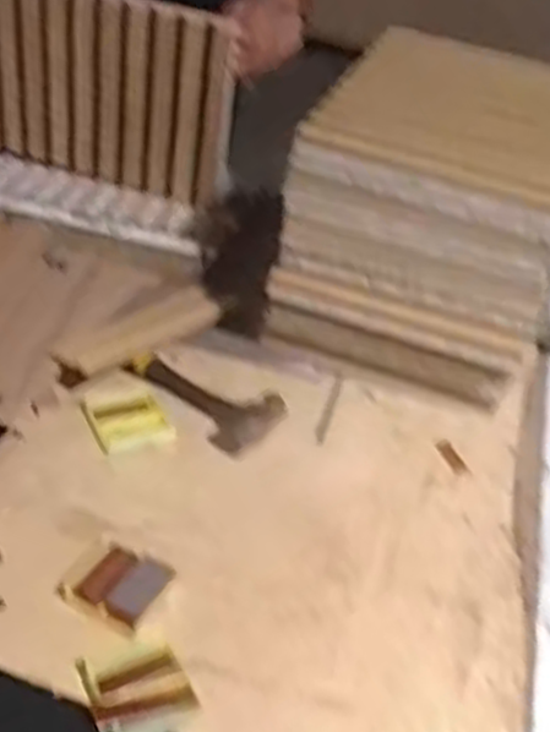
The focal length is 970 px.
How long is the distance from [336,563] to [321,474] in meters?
0.095

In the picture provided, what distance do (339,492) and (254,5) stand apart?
530mm

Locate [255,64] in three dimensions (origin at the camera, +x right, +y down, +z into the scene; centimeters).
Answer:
(-2.1, -32.3, 102.7)

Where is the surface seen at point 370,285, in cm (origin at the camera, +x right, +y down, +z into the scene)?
(8.4, -7.2, 87.1)

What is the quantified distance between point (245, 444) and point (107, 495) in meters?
0.136

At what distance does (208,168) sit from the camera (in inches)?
44.64

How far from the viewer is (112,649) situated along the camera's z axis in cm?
67.8

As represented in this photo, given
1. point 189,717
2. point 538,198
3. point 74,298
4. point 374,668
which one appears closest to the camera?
point 189,717

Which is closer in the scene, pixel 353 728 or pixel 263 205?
pixel 353 728

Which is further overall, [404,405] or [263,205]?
[263,205]

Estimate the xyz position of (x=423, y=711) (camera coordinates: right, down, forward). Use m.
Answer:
(0.100, 0.237, 0.689)

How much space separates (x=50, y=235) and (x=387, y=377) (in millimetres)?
373

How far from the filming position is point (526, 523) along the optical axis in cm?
83.6

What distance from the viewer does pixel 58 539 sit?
747 mm

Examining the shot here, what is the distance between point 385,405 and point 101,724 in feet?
1.394

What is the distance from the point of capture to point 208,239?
1.100 m

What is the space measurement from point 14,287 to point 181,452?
0.755 ft

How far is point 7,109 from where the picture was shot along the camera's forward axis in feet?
3.727

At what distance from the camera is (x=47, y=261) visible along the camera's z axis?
3.136 ft

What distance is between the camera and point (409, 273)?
2.816 ft

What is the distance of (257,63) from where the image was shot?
1029 mm

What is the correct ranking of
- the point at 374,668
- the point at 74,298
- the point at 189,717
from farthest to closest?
1. the point at 74,298
2. the point at 374,668
3. the point at 189,717

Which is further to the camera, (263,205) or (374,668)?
(263,205)
